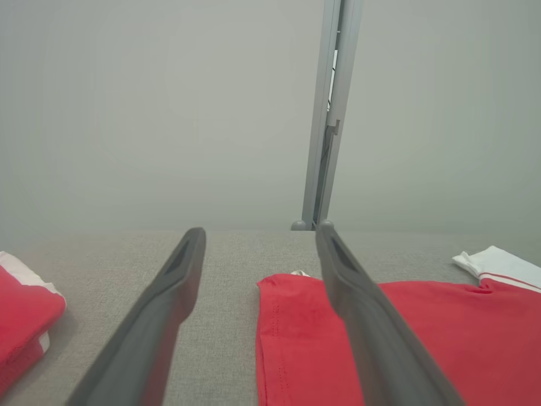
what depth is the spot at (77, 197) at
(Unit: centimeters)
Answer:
about 70.6 cm
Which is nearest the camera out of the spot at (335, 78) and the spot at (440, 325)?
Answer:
the spot at (440, 325)
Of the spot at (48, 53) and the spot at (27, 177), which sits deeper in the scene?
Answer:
the spot at (27, 177)
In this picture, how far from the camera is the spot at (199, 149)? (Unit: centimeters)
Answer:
about 66.2 cm
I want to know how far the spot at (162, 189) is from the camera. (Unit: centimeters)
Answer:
about 70.2 cm
